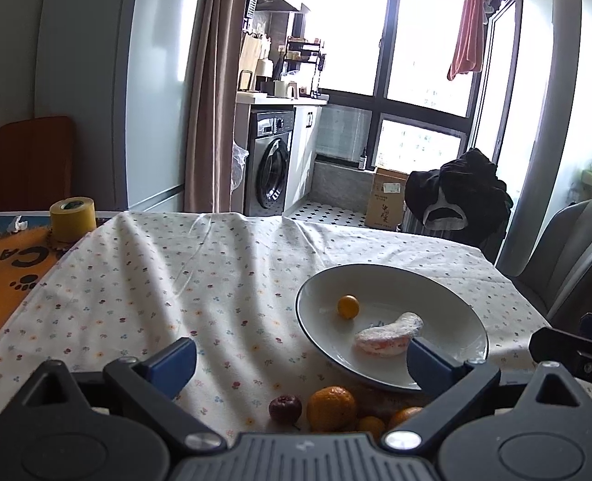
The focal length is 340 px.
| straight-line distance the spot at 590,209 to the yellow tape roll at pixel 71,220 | 149.8 cm |
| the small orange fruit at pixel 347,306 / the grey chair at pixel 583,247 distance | 108.0 cm |
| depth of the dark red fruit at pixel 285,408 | 23.6 cm |
